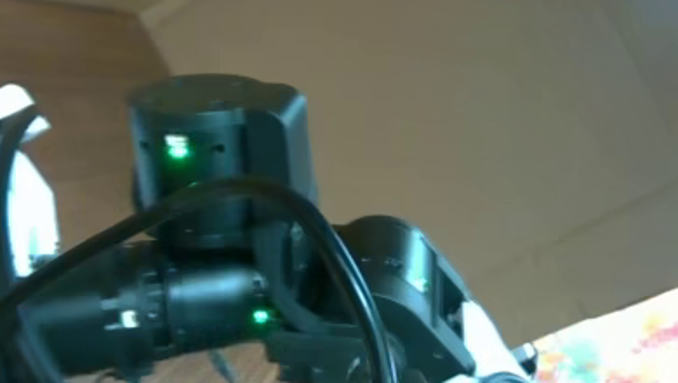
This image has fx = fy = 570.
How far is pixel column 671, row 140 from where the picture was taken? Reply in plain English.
Pixel column 671, row 140 sits about 30.3 inches away.
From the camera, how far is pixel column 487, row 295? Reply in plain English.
I'd estimate 35.3 inches.
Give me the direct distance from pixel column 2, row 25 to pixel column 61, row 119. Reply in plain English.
approx 5.2 inches
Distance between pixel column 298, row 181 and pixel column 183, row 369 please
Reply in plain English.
Estimated: 21.9 inches.
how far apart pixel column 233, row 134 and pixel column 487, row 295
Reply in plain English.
Around 29.7 inches, point to point.
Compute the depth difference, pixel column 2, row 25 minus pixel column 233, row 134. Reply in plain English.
Pixel column 2, row 25 is 19.9 inches farther back.
